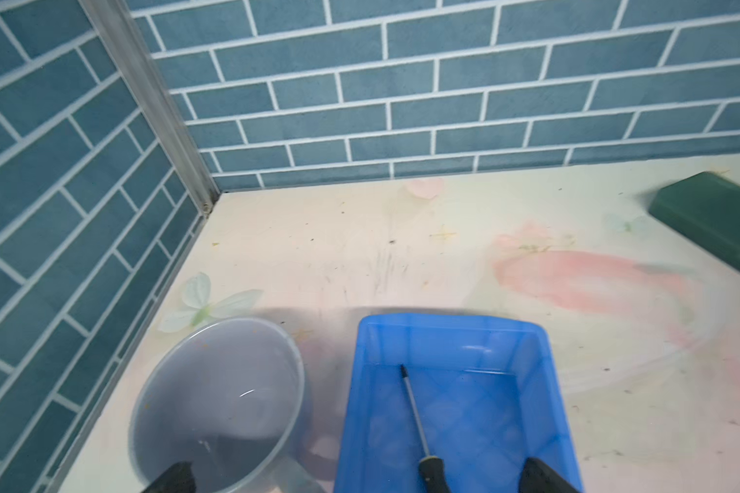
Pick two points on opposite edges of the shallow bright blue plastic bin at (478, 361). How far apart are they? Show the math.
Actual size ≈ 13.1 cm
Opposite edges: (343, 431), (568, 431)
Size in pixels = 568 − 343 = 225 px
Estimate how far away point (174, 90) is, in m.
0.45
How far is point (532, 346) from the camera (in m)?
0.23
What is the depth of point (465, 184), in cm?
44.7
